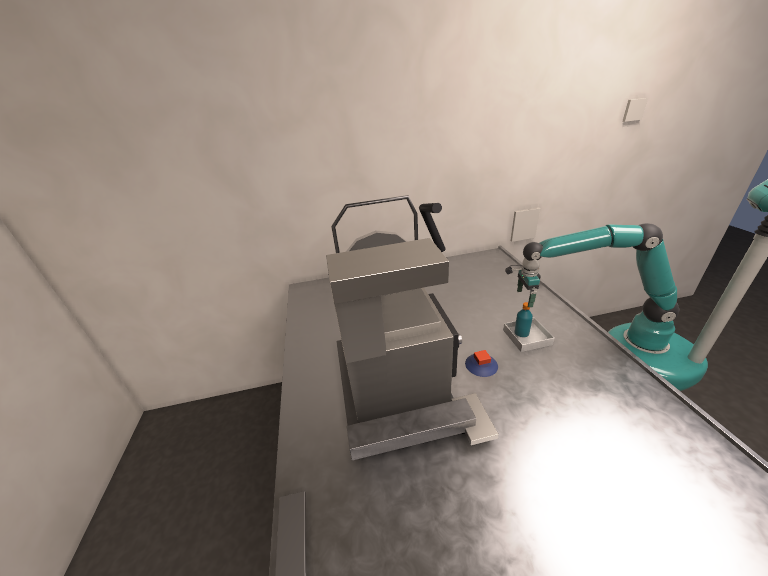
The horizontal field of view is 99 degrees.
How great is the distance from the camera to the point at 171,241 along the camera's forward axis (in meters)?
1.870

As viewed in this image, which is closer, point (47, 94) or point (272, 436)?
point (47, 94)

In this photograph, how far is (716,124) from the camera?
2.205m

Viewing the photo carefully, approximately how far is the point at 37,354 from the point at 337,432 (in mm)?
1709

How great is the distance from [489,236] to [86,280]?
2494 millimetres

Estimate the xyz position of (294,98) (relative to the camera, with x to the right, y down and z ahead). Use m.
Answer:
(-0.446, -0.944, 1.638)

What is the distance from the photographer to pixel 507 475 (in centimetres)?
104.7

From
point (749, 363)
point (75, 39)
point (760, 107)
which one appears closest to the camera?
point (75, 39)

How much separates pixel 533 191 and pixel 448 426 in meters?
1.722

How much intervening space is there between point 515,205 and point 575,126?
0.556 m

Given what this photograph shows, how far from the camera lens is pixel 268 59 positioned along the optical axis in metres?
1.537

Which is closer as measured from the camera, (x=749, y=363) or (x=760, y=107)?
(x=760, y=107)

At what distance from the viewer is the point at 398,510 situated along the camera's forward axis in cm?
98.8

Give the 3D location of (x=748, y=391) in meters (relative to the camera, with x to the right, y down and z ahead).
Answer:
(2.431, 0.690, 2.194)

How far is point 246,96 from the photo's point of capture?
5.227 feet

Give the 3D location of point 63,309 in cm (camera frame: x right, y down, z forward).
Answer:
(-186.8, 12.5, 191.7)

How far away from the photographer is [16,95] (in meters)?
1.423

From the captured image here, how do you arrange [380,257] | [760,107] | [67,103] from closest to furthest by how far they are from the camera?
[380,257] < [67,103] < [760,107]

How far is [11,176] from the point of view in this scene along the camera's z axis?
156.5 centimetres

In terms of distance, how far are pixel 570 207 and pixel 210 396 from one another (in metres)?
2.991

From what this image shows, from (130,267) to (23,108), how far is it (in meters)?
0.818

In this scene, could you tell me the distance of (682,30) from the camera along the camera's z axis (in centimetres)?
185.0

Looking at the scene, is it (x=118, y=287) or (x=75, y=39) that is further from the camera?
(x=118, y=287)
